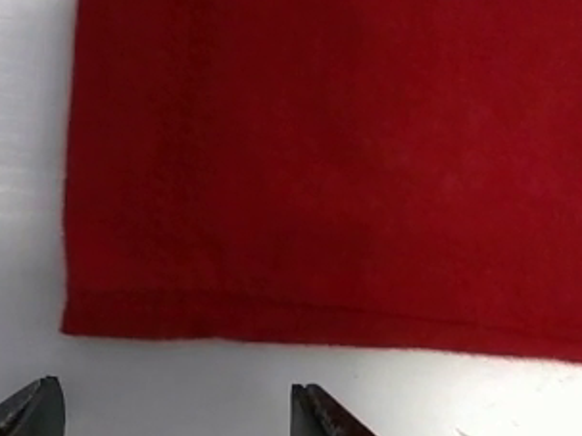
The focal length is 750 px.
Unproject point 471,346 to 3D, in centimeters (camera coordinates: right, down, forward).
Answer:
(3.7, 2.7, 15.9)

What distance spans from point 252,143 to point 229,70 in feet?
0.04

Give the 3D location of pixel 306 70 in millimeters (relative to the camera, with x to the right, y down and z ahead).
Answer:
(2, -26, 139)

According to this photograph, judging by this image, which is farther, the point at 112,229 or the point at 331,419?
the point at 112,229

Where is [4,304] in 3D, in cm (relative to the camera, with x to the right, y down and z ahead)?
(-5.4, 1.6, 13.6)

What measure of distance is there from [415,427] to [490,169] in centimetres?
5.7

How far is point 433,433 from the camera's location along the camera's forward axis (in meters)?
0.17

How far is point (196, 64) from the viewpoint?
0.438 feet

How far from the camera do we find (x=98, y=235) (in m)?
0.14

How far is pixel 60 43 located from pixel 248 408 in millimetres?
80

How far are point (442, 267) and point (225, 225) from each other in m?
0.04

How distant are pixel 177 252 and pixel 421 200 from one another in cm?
4.8

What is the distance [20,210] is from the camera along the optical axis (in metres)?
0.13

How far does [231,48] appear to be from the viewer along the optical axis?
0.441 ft

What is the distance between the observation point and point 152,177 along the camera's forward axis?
0.14 metres

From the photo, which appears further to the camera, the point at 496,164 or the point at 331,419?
the point at 496,164

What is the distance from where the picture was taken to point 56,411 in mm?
130

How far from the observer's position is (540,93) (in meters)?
0.15

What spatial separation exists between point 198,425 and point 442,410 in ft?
0.18

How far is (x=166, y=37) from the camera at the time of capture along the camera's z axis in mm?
131
